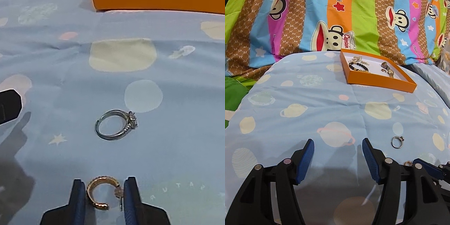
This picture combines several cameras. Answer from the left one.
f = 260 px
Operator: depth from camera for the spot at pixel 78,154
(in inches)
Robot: about 5.9 inches
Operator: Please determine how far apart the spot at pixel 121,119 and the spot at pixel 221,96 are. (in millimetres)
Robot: about 65 millimetres
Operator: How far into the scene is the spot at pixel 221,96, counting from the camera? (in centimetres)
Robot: about 15.7 centimetres
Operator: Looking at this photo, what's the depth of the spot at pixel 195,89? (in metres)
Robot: about 0.165 metres
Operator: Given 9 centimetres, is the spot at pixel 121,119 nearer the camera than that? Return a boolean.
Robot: false
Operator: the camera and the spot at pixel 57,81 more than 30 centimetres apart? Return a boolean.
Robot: false
